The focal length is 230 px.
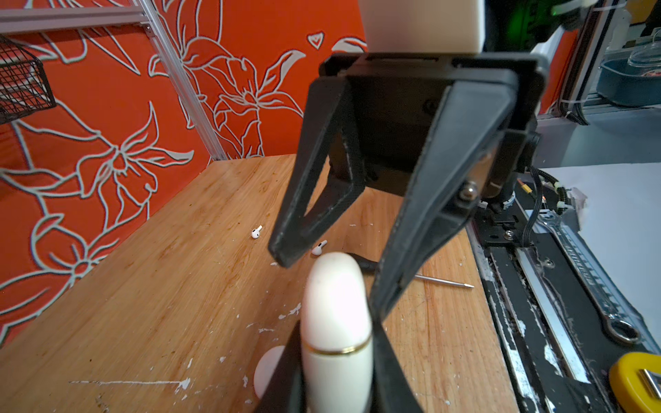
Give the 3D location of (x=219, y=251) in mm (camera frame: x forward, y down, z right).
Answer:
(437, 93, -220)

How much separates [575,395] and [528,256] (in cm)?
14.4

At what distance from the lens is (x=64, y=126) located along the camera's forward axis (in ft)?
1.534

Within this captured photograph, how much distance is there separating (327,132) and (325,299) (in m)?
0.062

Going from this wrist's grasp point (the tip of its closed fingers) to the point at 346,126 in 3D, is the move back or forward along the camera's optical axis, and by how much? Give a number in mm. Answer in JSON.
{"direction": "forward", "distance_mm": 19}

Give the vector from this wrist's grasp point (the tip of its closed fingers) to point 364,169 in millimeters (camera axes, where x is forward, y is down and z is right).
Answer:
(47, -68, 18)

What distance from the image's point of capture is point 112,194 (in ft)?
1.775

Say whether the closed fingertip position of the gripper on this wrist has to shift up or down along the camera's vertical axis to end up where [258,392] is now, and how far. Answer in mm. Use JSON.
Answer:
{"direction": "down", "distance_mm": 133}

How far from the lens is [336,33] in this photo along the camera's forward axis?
1.867 feet

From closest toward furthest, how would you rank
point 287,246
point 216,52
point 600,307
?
1. point 287,246
2. point 600,307
3. point 216,52

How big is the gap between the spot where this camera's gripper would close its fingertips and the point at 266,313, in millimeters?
263

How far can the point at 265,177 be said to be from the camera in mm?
625

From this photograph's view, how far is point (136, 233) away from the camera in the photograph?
0.538 meters

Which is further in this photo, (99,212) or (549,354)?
(99,212)

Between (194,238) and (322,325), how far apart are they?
512 mm

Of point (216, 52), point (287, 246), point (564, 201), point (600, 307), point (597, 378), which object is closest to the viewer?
point (287, 246)

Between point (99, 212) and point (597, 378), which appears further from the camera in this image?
point (99, 212)

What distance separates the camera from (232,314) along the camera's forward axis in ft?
1.075

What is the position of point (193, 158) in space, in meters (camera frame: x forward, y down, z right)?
(0.753, -0.122, -0.465)

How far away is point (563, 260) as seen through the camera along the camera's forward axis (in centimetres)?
29.1

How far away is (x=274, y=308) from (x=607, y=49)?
908 mm

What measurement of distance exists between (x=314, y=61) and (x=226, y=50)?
252mm

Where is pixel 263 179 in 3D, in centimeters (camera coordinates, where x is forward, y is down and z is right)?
(61.8, -4.8, -19.2)

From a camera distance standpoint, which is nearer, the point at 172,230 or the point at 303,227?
the point at 303,227

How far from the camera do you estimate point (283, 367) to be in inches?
2.72

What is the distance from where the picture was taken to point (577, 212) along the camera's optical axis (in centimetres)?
33.8

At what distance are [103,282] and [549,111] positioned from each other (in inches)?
41.13
